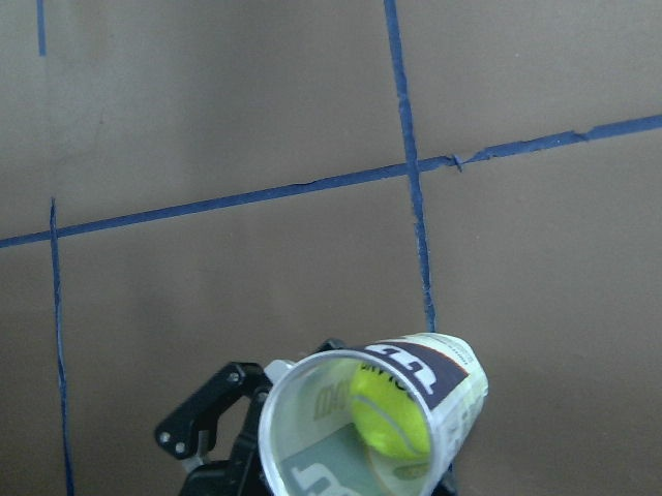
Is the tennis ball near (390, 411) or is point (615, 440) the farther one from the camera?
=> Point (615, 440).
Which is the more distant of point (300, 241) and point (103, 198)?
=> I think point (103, 198).
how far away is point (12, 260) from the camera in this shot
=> I'd say 0.54m.
